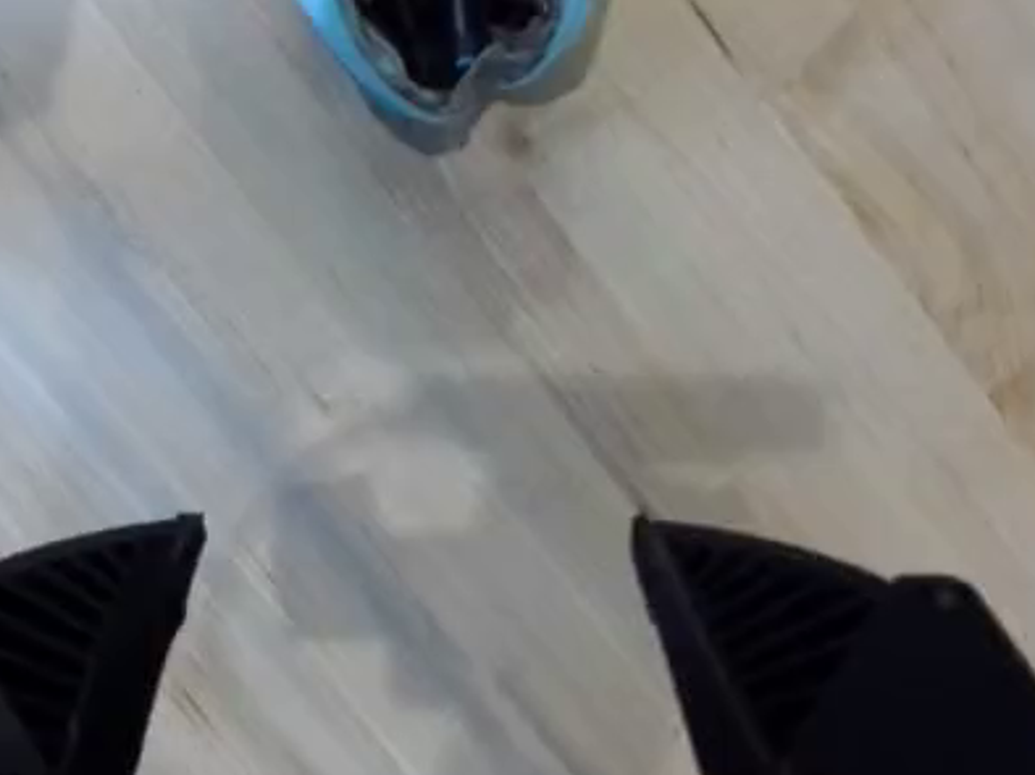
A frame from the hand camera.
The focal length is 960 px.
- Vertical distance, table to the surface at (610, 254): 0.0 cm
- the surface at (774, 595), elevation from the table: 28.0 cm
